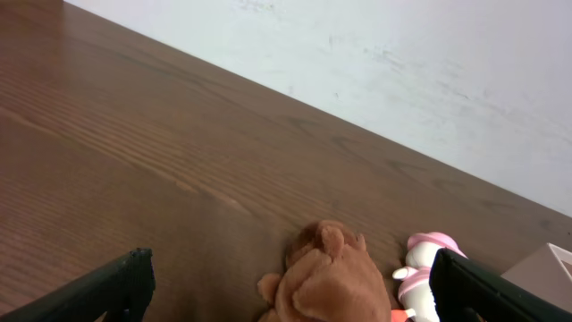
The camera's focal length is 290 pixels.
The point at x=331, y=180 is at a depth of 42.2cm.
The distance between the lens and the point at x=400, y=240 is 37.0cm.
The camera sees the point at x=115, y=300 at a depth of 8.0cm.
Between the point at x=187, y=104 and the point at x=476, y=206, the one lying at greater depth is the point at x=476, y=206.
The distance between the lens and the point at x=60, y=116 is 32.7cm.
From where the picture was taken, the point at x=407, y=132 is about 60.0cm away.
